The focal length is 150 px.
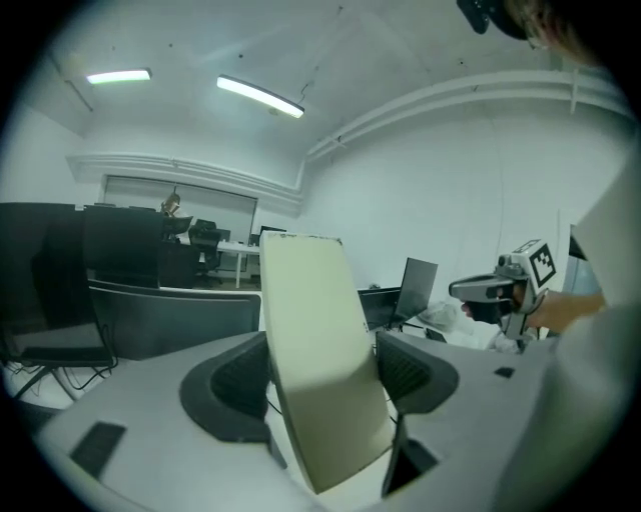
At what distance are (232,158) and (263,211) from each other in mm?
1332

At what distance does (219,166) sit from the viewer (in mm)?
2034

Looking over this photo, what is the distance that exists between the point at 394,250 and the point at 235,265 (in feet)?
10.643

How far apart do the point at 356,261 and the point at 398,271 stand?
63.7 cm

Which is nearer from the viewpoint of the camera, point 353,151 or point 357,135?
point 357,135

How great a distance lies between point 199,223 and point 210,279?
128.1 centimetres

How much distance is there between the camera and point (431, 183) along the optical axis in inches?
51.18

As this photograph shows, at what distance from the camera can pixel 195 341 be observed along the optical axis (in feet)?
1.100

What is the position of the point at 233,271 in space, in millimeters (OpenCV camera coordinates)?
(-2048, 329, 3162)

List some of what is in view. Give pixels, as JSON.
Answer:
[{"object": "glasses case", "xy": [321, 369]}]

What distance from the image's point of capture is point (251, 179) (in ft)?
8.092

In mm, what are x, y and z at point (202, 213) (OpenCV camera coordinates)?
(-2578, -940, 2670)

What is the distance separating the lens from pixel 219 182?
2547 millimetres

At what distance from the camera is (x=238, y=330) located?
0.405m

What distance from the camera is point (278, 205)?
3.363 m

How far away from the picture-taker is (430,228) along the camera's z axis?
1.315 meters

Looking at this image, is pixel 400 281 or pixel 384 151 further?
pixel 384 151

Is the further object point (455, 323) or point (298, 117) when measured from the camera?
point (298, 117)
